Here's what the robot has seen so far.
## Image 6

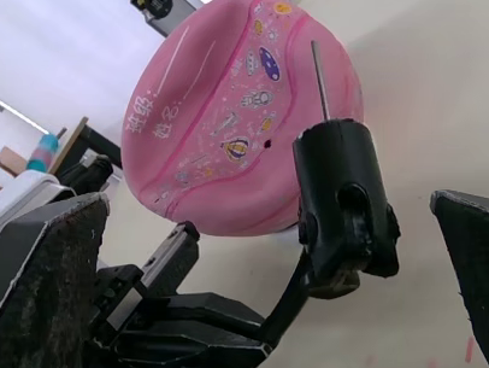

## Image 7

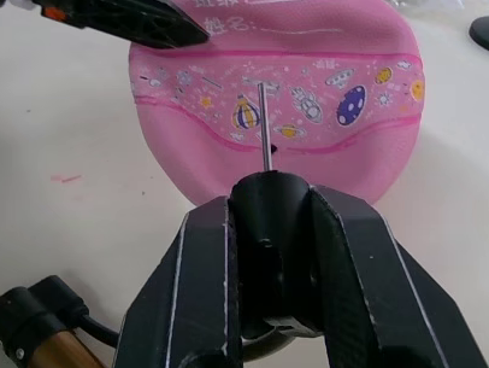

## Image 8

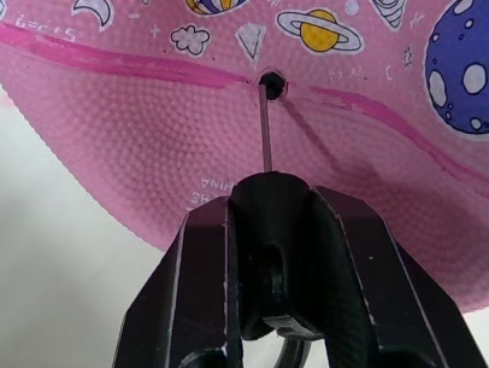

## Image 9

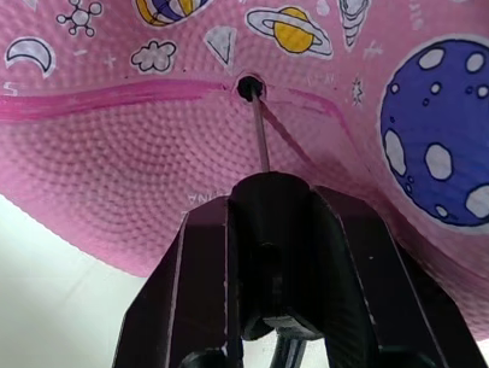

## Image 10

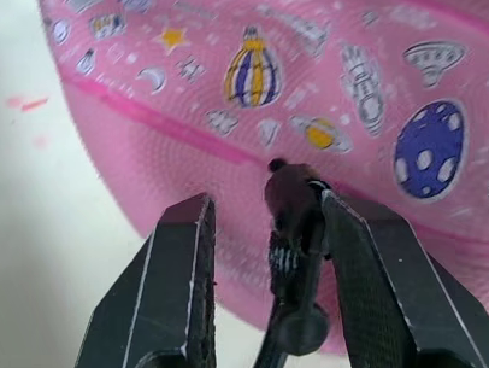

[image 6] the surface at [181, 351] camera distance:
17.9 centimetres
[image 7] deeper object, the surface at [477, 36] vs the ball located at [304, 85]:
the surface at [477, 36]
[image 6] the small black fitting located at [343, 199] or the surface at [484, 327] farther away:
the small black fitting located at [343, 199]
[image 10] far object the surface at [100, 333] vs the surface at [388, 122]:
the surface at [388, 122]
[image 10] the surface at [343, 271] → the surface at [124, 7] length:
10.8 centimetres
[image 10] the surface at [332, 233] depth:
9.1 centimetres
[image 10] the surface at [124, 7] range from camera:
14.6 centimetres
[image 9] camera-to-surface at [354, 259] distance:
6.9 centimetres
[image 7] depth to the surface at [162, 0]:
25.7 centimetres
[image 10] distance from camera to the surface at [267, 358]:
10.4 centimetres
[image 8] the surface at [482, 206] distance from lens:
8.5 centimetres
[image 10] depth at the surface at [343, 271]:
8.5 centimetres
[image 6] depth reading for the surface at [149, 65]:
34.6 centimetres
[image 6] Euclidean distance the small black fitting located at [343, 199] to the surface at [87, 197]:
5.7 centimetres
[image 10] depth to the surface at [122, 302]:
6.5 centimetres
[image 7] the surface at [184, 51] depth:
27.8 centimetres
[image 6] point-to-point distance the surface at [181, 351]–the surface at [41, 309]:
12.1 centimetres
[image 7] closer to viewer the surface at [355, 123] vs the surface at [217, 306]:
the surface at [217, 306]
